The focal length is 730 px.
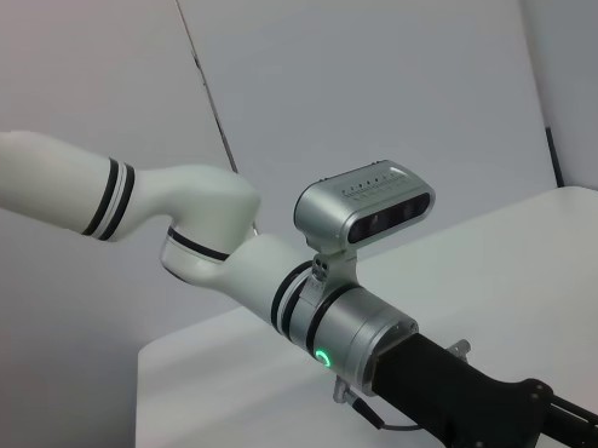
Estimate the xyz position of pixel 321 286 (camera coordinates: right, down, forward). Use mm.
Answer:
(16, 44, 520)

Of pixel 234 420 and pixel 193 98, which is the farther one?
pixel 193 98

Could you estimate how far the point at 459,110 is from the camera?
0.922 meters

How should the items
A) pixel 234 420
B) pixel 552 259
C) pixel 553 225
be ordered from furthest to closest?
pixel 553 225, pixel 552 259, pixel 234 420

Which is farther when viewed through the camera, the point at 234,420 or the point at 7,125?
the point at 7,125

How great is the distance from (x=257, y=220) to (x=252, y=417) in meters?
0.301

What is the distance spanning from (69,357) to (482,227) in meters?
0.525

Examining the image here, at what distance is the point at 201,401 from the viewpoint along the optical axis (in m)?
0.707

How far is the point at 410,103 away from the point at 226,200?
400 mm

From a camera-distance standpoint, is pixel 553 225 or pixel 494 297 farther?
pixel 553 225

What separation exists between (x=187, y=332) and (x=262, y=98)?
0.293m

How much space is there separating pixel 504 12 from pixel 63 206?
0.613m

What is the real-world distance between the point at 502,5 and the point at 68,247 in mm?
595

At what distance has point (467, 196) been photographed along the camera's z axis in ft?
3.127

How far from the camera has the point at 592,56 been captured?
839 mm

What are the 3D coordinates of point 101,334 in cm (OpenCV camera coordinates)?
(-23.0, 12.9, 87.2)

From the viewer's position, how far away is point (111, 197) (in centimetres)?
55.4

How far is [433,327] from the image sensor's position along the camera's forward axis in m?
0.701

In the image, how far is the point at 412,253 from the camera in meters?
0.913

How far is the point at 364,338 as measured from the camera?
49.0 centimetres

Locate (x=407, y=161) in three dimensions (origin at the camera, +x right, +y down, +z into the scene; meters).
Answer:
(0.137, -0.079, 0.921)

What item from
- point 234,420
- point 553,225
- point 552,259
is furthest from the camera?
point 553,225

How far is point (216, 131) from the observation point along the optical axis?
0.854m
